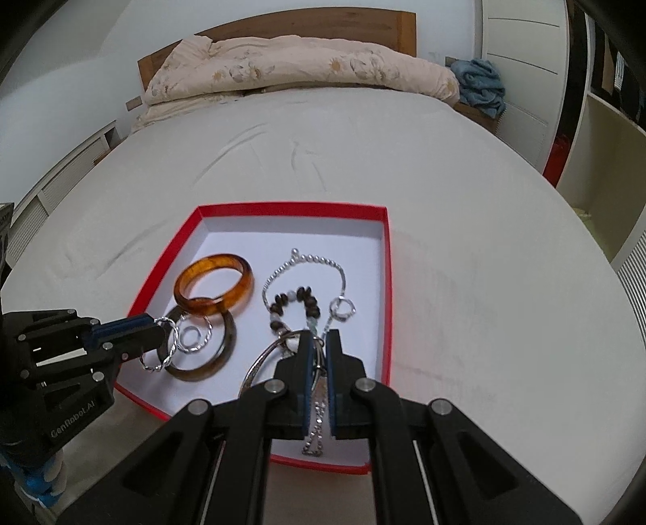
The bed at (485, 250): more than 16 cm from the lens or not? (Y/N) Y
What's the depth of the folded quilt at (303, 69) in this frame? approximately 81.4 cm
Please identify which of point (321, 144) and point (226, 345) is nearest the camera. point (226, 345)
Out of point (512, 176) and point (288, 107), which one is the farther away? point (288, 107)
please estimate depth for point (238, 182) approximately 35.0 cm
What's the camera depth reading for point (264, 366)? approximately 16.6 cm
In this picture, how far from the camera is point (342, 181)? approximately 32.5 cm
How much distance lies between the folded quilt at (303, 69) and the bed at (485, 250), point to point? approximately 107.0 cm
